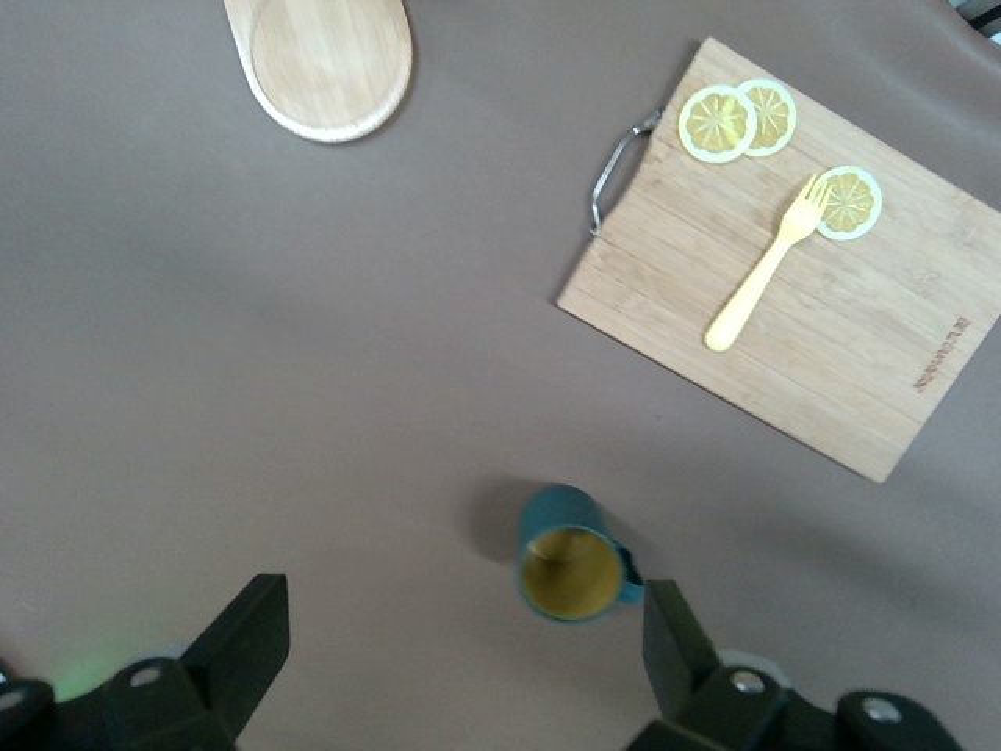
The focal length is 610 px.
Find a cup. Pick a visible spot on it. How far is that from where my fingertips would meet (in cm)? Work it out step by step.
Where the fingertips would meet: at (467, 611), depth ≈ 16.4 cm
Cup: at (574, 571), depth ≈ 52.6 cm
Forward = object depth - fingertip depth = 52.6 - 16.4 = 36.2 cm
Right of the fingertips ≈ 7.1 cm
Down from the fingertips ≈ 10.2 cm
Distance = √(forward² + right² + down²) = √(36.2² + 7.1² + 10.2²) = 38.3 cm
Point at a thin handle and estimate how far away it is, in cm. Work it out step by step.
Location: (735, 313)
Edges: (711, 349), (783, 241)
Apparent span = √((783 - 711)² + (349 - 241)²) = 130 px
Physical span ≈ 10.3 cm
Distance = focal length · physical span / apparent span = 610 · 10.3 / 130 = 48.3 cm
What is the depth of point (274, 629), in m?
0.145
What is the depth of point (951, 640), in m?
0.573
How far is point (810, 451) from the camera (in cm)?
54.2
